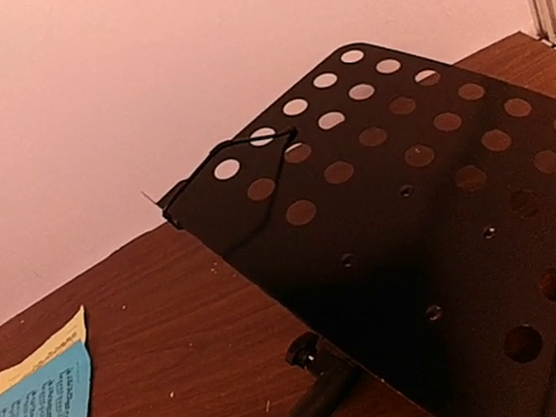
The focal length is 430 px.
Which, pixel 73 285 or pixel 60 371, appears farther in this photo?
pixel 73 285

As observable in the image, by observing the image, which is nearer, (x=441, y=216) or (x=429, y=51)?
(x=441, y=216)

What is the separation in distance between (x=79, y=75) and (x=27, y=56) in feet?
0.254

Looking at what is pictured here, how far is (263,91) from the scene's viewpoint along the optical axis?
51.7 centimetres

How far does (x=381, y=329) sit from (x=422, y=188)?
88 mm

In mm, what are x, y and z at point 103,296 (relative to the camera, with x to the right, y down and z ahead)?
(-240, 119, 555)

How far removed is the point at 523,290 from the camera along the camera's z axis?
17.7 centimetres

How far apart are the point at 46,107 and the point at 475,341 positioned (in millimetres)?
548

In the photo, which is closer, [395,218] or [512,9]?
[395,218]

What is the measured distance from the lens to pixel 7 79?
0.475 metres

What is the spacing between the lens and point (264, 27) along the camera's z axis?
47.3 centimetres

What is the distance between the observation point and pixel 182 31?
468mm

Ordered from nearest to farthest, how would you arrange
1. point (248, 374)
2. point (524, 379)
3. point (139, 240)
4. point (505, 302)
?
point (524, 379), point (505, 302), point (248, 374), point (139, 240)

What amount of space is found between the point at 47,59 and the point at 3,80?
7.6cm

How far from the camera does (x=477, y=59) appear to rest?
481mm

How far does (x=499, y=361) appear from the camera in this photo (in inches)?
6.33

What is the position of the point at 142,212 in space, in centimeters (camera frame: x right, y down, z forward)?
(-19.6, 0.5, 60.5)

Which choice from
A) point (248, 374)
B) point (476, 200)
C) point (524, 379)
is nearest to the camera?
point (524, 379)

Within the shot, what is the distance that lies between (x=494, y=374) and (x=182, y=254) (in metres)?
0.417

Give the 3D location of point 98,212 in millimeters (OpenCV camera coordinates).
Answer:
(-263, 4, 600)

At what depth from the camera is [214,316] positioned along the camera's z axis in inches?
16.08

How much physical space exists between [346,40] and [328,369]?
37.9 centimetres

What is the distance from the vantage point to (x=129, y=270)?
566 millimetres
